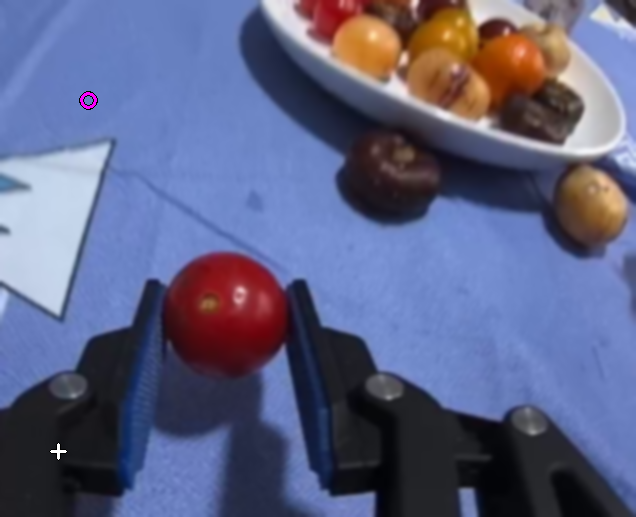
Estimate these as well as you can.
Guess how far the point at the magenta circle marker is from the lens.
21.1 cm.
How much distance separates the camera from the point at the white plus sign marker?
6.4 cm.
